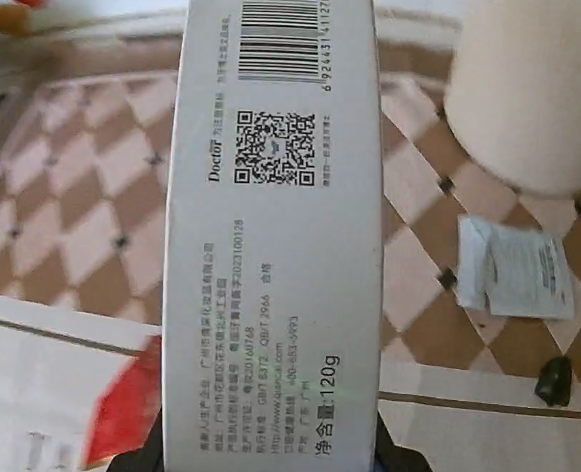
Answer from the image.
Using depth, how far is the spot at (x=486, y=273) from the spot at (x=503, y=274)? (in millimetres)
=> 13 millimetres
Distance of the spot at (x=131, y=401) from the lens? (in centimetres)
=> 25.3 centimetres
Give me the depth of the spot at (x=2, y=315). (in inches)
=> 11.5 inches
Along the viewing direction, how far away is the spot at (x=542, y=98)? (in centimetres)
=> 23.1 centimetres
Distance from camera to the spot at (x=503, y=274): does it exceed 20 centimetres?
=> yes
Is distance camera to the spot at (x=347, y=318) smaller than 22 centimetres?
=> yes
